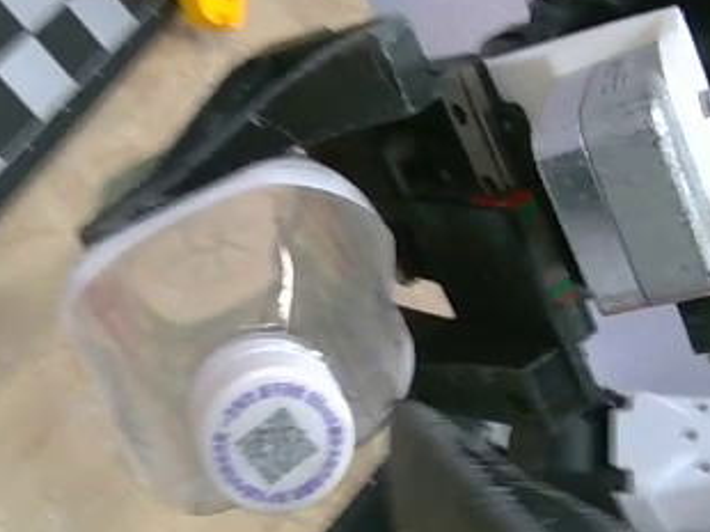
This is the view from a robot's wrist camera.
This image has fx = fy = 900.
Q1. Does the bottle located at (209,404) fall inside the left half of the frame? Answer in JSON.
A1. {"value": "yes"}

Q2. Which of the white cap located at (271,416) or the bottle located at (209,404) would throw a shadow covering more area if both stood equally far from a single light? Answer in JSON.
A2. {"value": "the bottle"}

Q3. If the image were cropped to keep only x >= width / 2, would the bottle located at (209,404) be cut out? Answer in JSON.
A3. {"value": "yes"}

Q4. Would a computed width ratio of the bottle located at (209,404) over the white cap located at (271,416) above one be a mistake? Answer in JSON.
A4. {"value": "no"}

